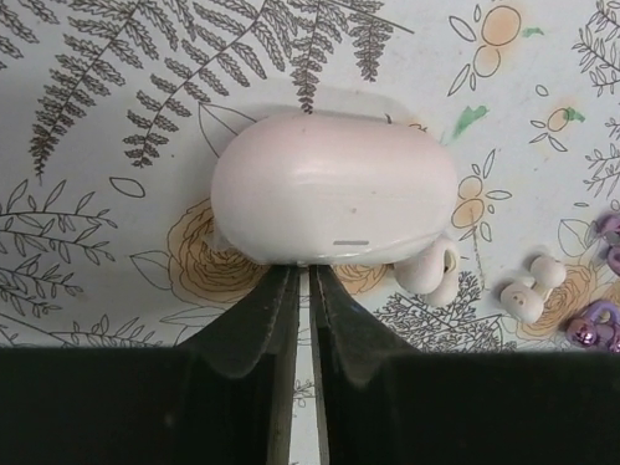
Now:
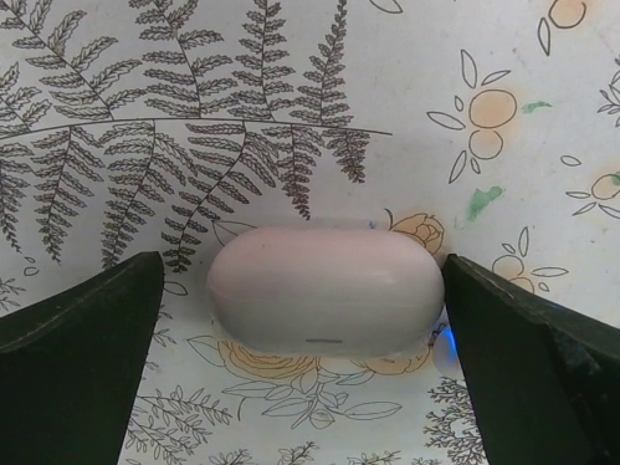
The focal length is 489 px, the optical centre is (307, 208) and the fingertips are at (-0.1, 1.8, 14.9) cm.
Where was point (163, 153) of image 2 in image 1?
[156, 0]
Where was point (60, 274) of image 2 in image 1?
out of view
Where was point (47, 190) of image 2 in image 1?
out of view
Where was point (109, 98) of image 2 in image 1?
out of view
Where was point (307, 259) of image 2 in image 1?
[349, 149]
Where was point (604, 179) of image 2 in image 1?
[558, 112]
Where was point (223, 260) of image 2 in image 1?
[247, 147]
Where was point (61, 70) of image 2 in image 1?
out of view
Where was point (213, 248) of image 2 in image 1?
[192, 138]
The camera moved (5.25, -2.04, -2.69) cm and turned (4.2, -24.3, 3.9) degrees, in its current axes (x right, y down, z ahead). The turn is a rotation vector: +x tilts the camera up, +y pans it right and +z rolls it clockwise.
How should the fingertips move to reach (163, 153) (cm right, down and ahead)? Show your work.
Same point in image 1: (156, 0)
Lens distortion: small
Without the rotation = (156, 0) rotated by (-4.2, 24.3, -3.9) degrees = (358, 52)
Disparity in x = 358 − 163 = 195 px
Pixels from centre = 358 − 307 = 51 px
Depth = (focal length × move right − pixels from centre × move ahead) / disparity = (489 × 5.25 − 51 × (-2.69)) / 195 = (2567.25 − (-137.19)) / 195 = 2704.44 / 195 = 13.9 cm
Right of the camera = (x − centre x) × depth / focal length = (163 − 307) × 13.9 / 489 = -4.1 cm
Down from the camera = (y − centre y) × depth / focal length = (153 − 208) × 13.9 / 489 = -1.6 cm
Offset = (right, down, depth) − fingertips = (-4.1, -1.6, 13.9) − (-0.1, 1.8, 14.9) = (-4.0, -3.4, -1.0) cm
Would closing now pinch that exact spot? no
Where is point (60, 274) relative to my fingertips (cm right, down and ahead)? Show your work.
Same point in image 1: out of view, so can't triangulate
Depth ≈ 15.6 cm
Right of the camera = (x − centre x) × depth / focal length = (60 − 307) × 15.6 / 489 = -7.9 cm
Down from the camera = (y − centre y) × depth / focal length = (274 − 208) × 15.6 / 489 = 2.1 cm
Offset = (right, down, depth) − fingertips = (-7.9, 2.1, 15.6) − (-0.1, 1.8, 14.9) = (-7.8, 0.3, 0.7) cm
Would closing now pinch that exact spot? no
